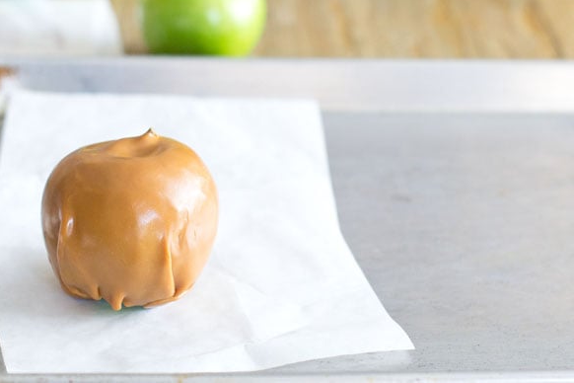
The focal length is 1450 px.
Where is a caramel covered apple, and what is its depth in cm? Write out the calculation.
Location: (129, 221)
Edge pixels: (50, 263), (210, 176)
Size in the image = √((210 − 50)² + (263 − 176)²) = 182 px
Physical size ≈ 7.8 cm
Distance from the camera = focal length × physical size / size in the image = 1450 × 7.8 / 182 = 62.1 cm
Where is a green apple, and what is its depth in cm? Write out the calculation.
Location: (202, 4)
Edge pixels: (139, 5), (265, 2)
Size in the image = √((265 − 139)² + (5 − 2)²) = 126 px
Physical size ≈ 7.5 cm
Distance from the camera = focal length × physical size / size in the image = 1450 × 7.5 / 126 = 86.3 cm
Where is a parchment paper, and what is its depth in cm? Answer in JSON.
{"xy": [246, 271], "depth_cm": 66.9}
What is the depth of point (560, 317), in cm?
65.6
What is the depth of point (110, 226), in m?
0.618
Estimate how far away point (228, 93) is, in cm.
80.2
